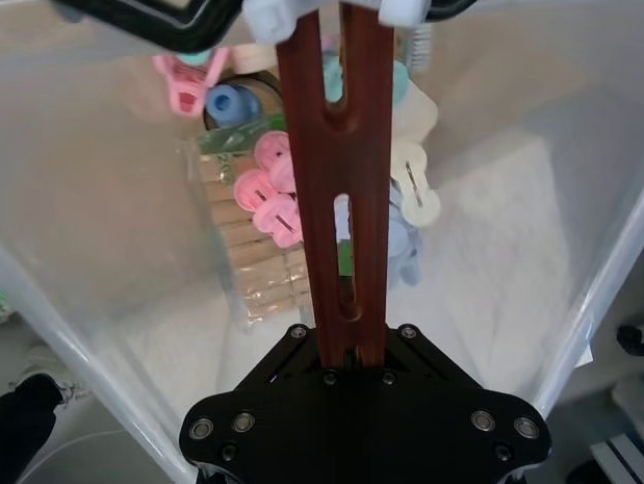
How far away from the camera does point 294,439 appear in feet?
0.34

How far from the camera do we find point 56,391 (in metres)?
1.01

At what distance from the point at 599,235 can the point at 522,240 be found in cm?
8.5

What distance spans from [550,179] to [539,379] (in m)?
0.27

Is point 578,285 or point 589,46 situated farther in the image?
point 578,285

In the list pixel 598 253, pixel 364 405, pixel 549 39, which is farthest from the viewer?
pixel 598 253

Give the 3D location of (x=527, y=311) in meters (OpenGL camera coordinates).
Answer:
(0.226, -0.076, -0.446)

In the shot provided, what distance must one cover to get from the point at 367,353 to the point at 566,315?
0.42 m

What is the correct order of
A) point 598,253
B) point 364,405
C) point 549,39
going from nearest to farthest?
point 364,405 → point 549,39 → point 598,253

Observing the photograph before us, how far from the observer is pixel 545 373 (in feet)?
1.62

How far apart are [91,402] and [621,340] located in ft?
5.02

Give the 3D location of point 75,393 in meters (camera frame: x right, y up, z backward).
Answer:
(-0.627, -0.386, -1.026)

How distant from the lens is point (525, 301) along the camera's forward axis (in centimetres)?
43.9

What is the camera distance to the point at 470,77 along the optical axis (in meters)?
0.35

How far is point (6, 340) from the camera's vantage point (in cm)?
103.9

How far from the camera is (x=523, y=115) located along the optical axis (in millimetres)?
368

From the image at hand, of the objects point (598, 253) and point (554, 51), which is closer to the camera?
point (554, 51)

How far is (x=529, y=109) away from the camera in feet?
1.20

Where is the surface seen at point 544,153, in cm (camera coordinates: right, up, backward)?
(19.7, 7.8, -36.0)

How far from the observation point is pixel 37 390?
97.8 cm

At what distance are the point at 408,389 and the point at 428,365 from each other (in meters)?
0.02

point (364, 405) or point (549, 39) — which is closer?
point (364, 405)

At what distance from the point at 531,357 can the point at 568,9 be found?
14.37 inches
